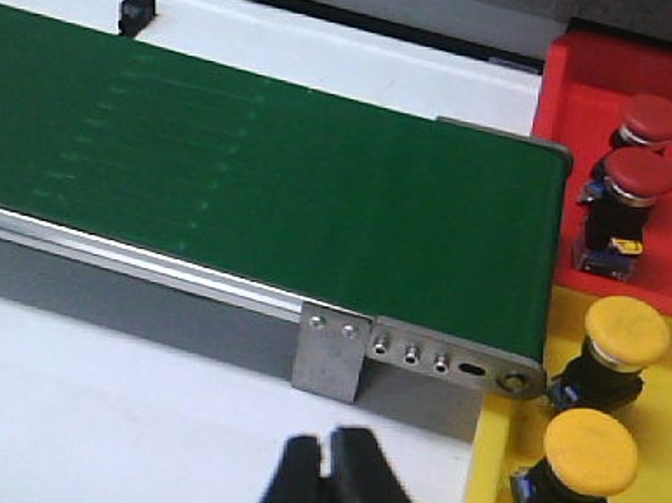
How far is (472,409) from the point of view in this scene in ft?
1.449

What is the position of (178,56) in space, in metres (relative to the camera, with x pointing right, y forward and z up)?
(-0.090, 0.494, 0.112)

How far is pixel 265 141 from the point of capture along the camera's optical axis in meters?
0.455

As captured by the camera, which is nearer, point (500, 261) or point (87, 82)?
point (500, 261)

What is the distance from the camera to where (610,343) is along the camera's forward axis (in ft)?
1.250

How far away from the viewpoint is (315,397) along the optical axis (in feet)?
1.427

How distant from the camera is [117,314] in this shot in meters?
0.455

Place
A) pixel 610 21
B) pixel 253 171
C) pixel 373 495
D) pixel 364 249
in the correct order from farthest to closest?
1. pixel 610 21
2. pixel 253 171
3. pixel 364 249
4. pixel 373 495

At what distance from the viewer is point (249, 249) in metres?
0.403

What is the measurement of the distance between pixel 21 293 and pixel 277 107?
171 millimetres

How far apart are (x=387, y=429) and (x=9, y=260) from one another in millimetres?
227

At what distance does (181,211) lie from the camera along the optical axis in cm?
41.4

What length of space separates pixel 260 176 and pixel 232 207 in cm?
2.7

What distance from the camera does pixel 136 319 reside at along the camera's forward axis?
17.86 inches

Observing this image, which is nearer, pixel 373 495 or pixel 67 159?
pixel 373 495

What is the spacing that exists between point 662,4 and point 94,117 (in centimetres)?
37.4

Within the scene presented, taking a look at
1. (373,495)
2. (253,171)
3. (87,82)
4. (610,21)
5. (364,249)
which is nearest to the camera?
(373,495)

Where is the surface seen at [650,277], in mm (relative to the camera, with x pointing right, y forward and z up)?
(187, 514, -16)

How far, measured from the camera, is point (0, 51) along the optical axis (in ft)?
1.577

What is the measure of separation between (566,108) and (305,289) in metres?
0.313

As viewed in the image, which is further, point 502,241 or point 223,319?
point 223,319

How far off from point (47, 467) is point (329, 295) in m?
0.152

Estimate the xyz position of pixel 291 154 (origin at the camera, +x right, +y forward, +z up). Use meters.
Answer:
(-0.023, 0.451, 0.051)
